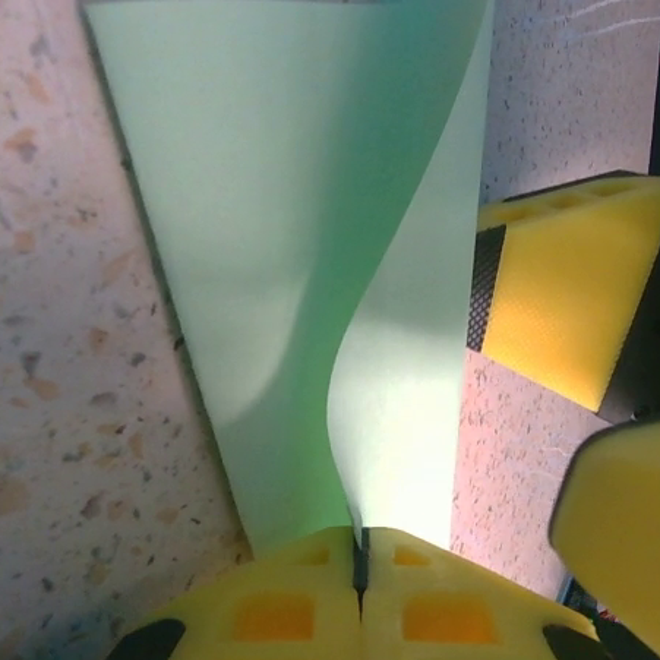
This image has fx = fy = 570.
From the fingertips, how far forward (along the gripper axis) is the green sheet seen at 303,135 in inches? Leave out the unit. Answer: 0.8
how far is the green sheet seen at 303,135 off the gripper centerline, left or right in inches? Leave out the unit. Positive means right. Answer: -0.4
